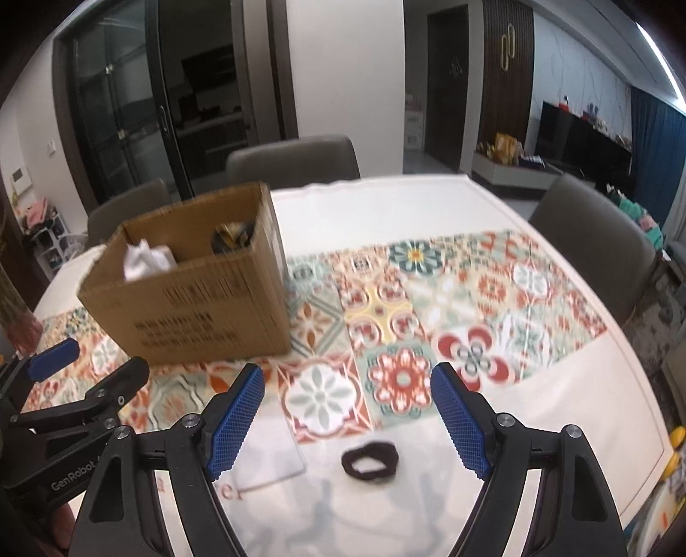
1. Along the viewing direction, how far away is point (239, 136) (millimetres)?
That's 2654 mm.
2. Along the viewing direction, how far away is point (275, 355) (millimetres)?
That's 294 mm.
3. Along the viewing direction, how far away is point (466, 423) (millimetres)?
That's 76 mm.
